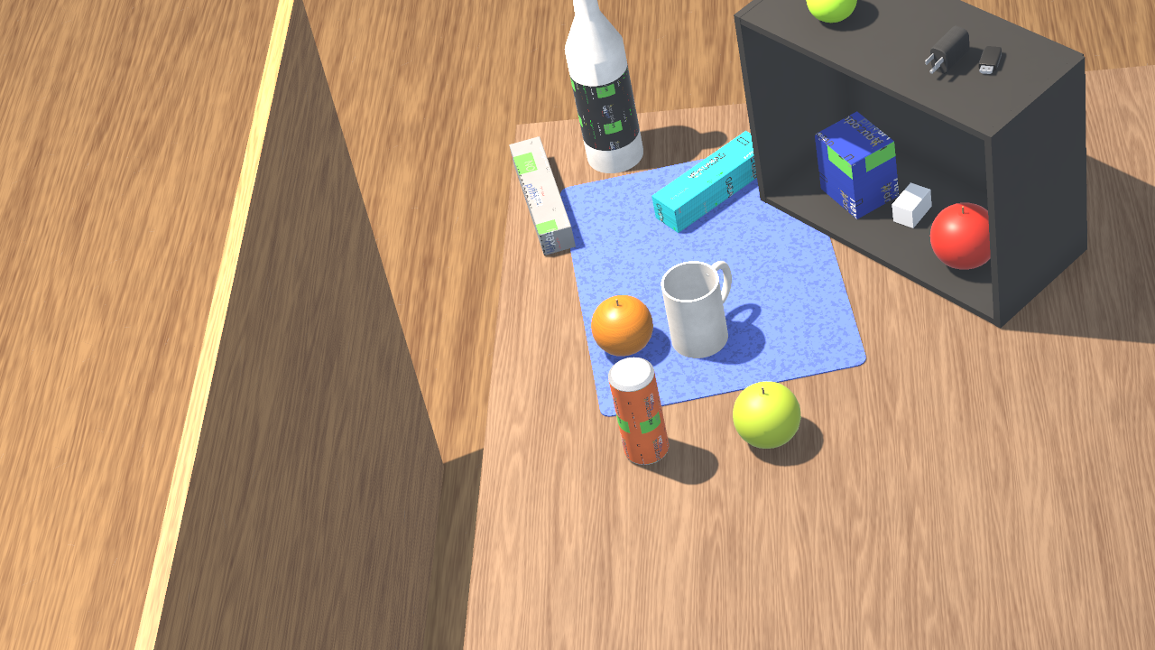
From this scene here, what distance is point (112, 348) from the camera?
4.071 meters

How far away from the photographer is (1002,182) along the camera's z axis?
2650mm

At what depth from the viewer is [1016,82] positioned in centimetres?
264.6

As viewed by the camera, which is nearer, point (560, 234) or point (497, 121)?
point (560, 234)

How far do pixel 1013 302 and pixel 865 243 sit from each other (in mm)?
220

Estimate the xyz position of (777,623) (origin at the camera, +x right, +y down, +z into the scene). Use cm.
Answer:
(21.7, 32.3, 254.5)

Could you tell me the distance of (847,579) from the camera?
8.439ft

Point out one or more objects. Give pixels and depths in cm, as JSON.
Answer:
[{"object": "mug", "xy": [697, 307], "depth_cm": 278.3}, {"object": "box", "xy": [706, 184], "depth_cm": 300.2}]

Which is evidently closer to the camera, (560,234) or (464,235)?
(560,234)

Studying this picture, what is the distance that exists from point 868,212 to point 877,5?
0.295 metres

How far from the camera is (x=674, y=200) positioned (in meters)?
2.990

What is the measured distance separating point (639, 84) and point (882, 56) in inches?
65.09

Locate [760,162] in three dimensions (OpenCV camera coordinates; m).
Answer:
(0.231, -0.206, 2.970)

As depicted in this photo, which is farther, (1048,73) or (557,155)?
(557,155)

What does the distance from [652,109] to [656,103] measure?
1.8cm

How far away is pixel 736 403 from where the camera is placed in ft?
8.870

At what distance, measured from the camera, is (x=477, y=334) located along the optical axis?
12.952 feet

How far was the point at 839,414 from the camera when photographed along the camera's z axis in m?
2.744
